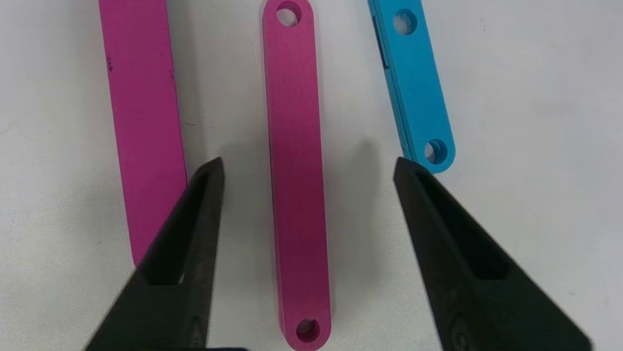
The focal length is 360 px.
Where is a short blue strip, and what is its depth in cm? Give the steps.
Location: (414, 80)
Endpoints: (387, 82), (437, 70)
Size in the image = sqrt((437 - 387)^2 + (82 - 70)^2) = 51 px
Physical size ≈ 2.0 cm
Distance from the camera = focal length * physical size / size in the image = 360 * 2.0 / 51 = 14.1 cm
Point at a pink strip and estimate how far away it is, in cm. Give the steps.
Location: (296, 170)
Endpoints: (270, 172), (322, 169)
Size in the image = sqrt((322 - 270)^2 + (172 - 169)^2) = 52 px
Physical size ≈ 1.9 cm
Distance from the camera = focal length * physical size / size in the image = 360 * 1.9 / 52 = 13.2 cm
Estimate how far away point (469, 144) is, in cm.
15.2
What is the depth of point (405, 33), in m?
0.14
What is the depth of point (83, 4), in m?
0.12
